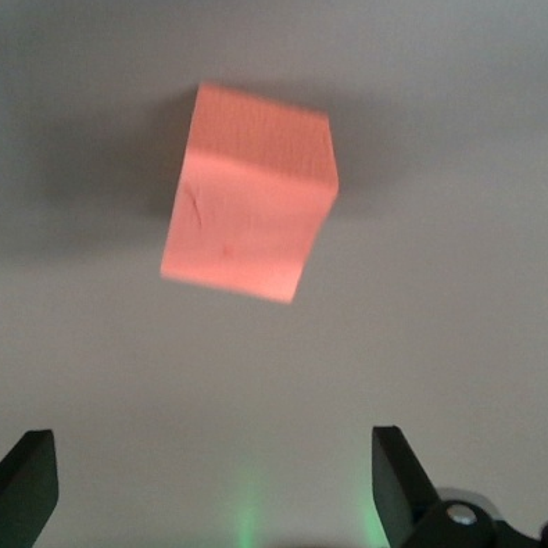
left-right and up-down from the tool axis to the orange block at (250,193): right 0.4 in / up 2.9 in
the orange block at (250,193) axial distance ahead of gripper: 1.9 in
